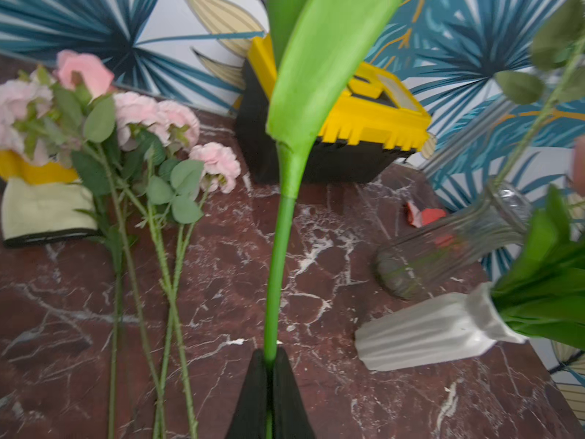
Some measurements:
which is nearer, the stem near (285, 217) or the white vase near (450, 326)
stem
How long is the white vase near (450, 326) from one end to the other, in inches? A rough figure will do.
7
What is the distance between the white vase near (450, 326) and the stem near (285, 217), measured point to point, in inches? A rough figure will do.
11
